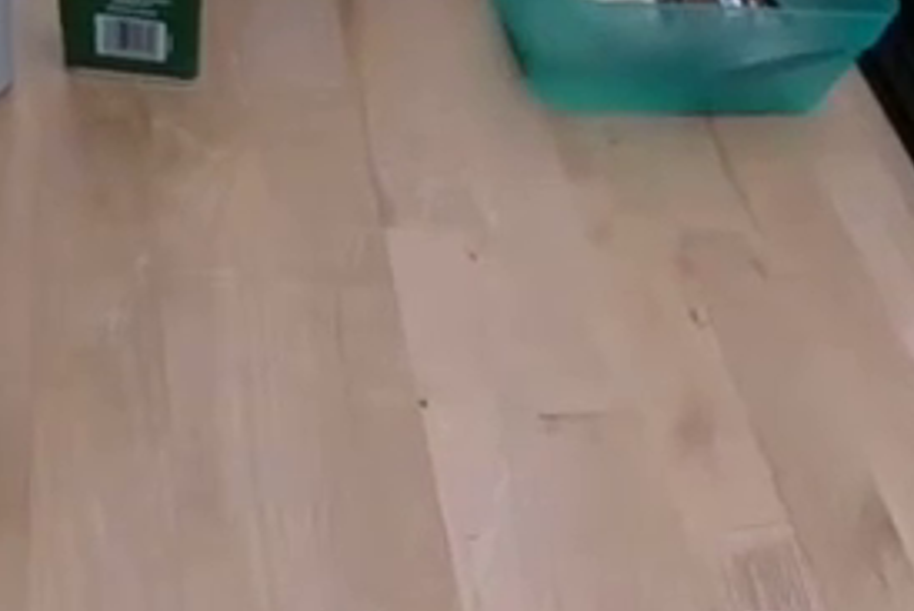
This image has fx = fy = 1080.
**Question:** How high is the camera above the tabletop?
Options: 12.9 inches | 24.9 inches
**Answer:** 12.9 inches

